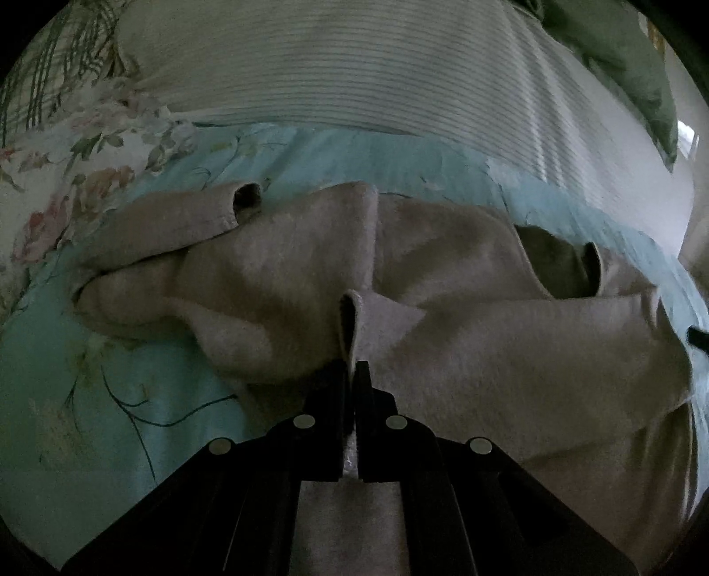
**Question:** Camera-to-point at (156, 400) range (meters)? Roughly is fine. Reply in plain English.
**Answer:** Roughly 0.12 metres from the viewpoint.

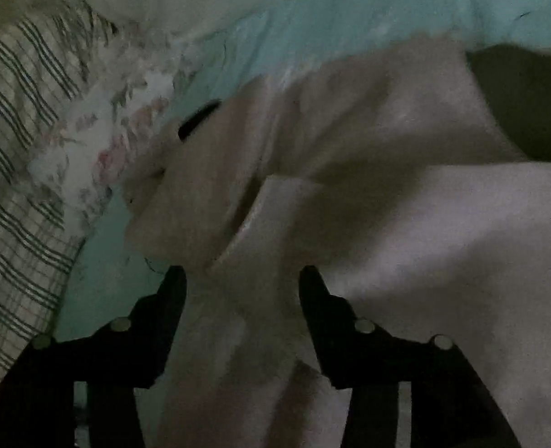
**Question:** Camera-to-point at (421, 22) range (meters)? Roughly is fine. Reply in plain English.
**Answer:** Roughly 0.16 metres from the viewpoint.

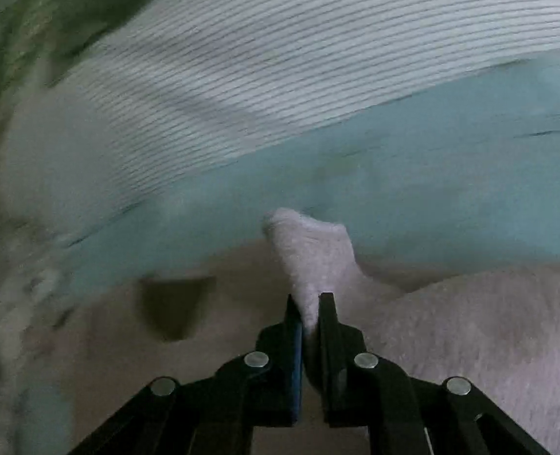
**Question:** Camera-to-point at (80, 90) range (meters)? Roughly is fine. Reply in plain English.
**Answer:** Roughly 0.36 metres from the viewpoint.

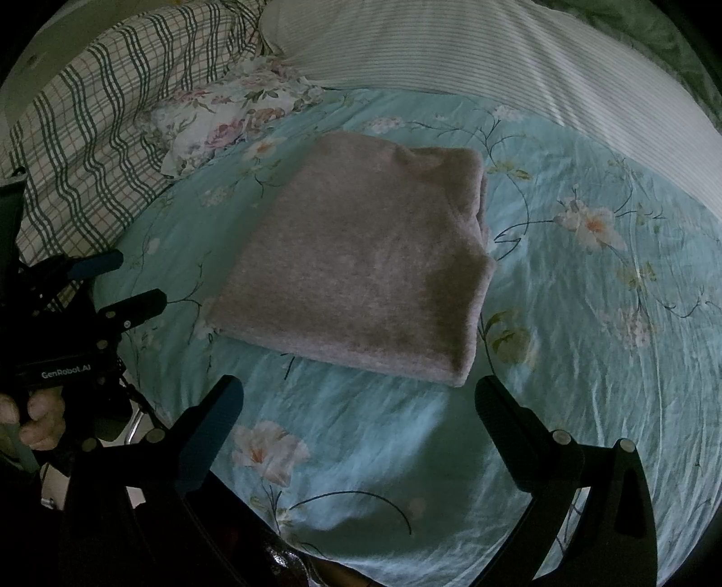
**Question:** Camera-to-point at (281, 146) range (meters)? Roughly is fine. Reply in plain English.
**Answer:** Roughly 0.46 metres from the viewpoint.

